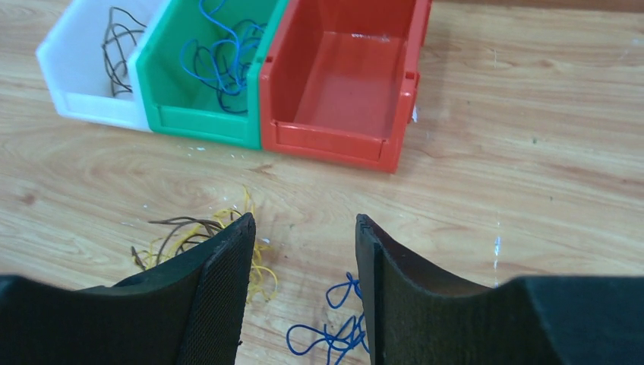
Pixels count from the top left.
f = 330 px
Q: Is the gripper situated to the left of the green bin at (184, 112)?
A: Nope
Q: In this wrist-camera shot, is the green bin at (184, 112) to the right or the left of the white bin at (70, 53)?
A: right
Q: Imagine someone sliding the red bin at (341, 77) over to the white bin at (70, 53). Right or left, in the image?
A: left
Q: Say the robot moves its gripper 20 cm forward in the direction it's pointing. Would the fingertips end up past where they'd be level with the green bin at (184, 112)?
A: Yep
